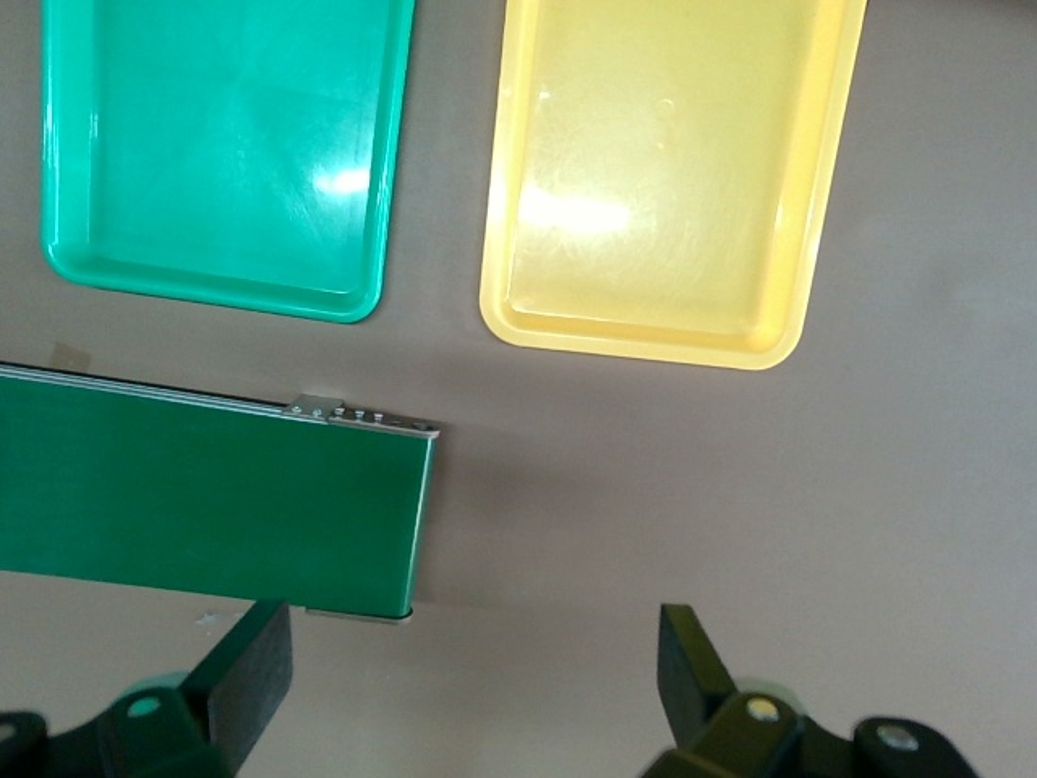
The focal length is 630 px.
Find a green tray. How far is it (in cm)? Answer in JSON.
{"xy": [221, 133], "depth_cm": 48.0}
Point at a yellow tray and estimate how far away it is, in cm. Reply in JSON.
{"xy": [668, 128], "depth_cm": 49.9}
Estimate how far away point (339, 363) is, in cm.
52.2
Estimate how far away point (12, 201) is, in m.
0.481
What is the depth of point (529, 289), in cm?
51.8
